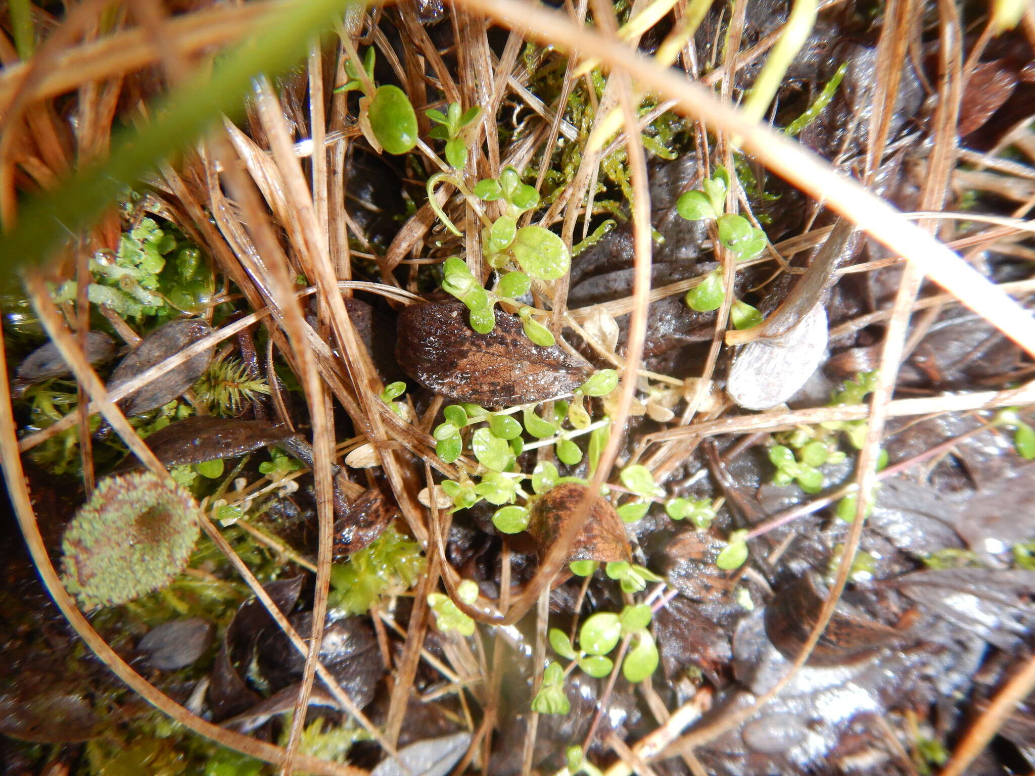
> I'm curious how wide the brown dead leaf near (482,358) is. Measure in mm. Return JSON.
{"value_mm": 7}
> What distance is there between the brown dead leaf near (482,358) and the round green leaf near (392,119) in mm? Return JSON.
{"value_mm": 17}
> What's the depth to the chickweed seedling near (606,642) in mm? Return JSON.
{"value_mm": 50}
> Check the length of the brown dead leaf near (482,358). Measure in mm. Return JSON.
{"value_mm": 14}
